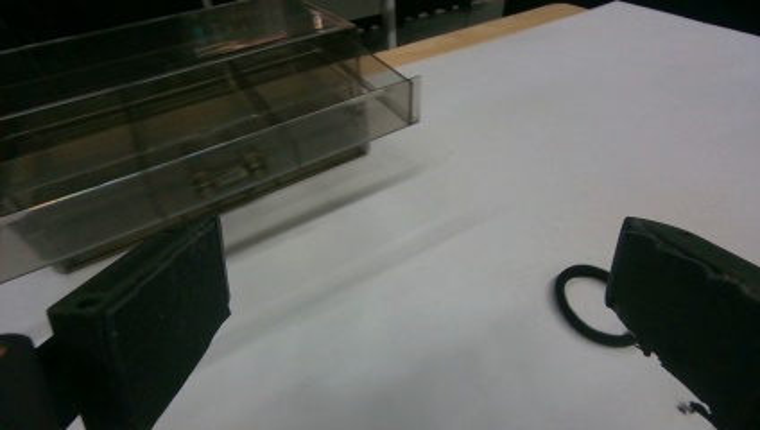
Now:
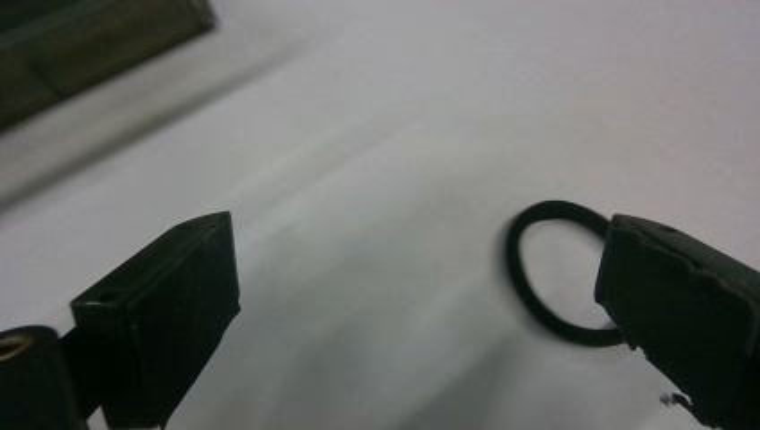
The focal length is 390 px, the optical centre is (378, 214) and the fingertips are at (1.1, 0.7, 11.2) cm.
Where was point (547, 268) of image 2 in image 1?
[583, 304]
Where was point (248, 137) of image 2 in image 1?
[390, 217]
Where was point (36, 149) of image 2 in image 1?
[263, 214]
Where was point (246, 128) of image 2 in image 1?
[389, 212]
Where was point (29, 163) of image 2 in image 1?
[259, 221]
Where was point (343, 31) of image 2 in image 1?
[447, 160]
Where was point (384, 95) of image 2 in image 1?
[474, 199]
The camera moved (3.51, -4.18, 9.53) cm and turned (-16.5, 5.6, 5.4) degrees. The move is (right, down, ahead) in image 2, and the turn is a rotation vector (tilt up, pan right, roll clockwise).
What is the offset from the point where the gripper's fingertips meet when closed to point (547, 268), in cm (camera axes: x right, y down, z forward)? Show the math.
Same point in image 1: (583, 304)
Lens distortion: small
Corrected for the turn = (583, 304) rotated by (16.5, -5.6, -5.4) degrees = (535, 172)
Parallax in y = 172 - 268 = -96 px
Pixels from centre = 172 - 214 = -42 px
Depth = (focal length * move down - pixels from centre * move ahead) / parallax = (390 * (-4.18) - (-42) * 9.53) / (-96) = (-1630.2 - (-400.26)) / (-96) = -1229.94 / (-96) = 12.8 cm
Right of the camera = (x - centre x) * depth / focal length = (547 - 378) * 12.8 / 390 = 5.5 cm
Down from the camera = (y - centre y) * depth / focal length = (268 - 214) * 12.8 / 390 = 1.8 cm
Offset = (right, down, depth) - fingertips = (5.5, 1.8, 12.8) - (1.1, 0.7, 11.2) = (4.4, 1.1, 1.6) cm
Would closing now pinch that exact spot? maybe
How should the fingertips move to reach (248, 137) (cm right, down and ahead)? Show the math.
Same point in image 1: (390, 217)
Lens distortion: small
Corrected for the turn = (390, 217) rotated by (16.5, -5.6, -5.4) degrees = (346, 102)
Parallax in x = 346 - 248 = 98 px
Pixels from centre = 346 - 378 = -32 px
Depth = (focal length * move right - pixels from centre * move ahead) / parallax = (390 * 3.51 - (-32) * 9.53) / 98 = (1368.9 - (-304.96)) / 98 = 1673.86 / 98 = 17.1 cm
Right of the camera = (x - centre x) * depth / focal length = (248 - 378) * 17.1 / 390 = -5.7 cm
Down from the camera = (y - centre y) * depth / focal length = (137 - 214) * 17.1 / 390 = -3.4 cm
Offset = (right, down, depth) - fingertips = (-5.7, -3.4, 17.1) - (1.1, 0.7, 11.2) = (-6.8, -4.1, 5.9) cm
Would closing now pinch that exact spot? no
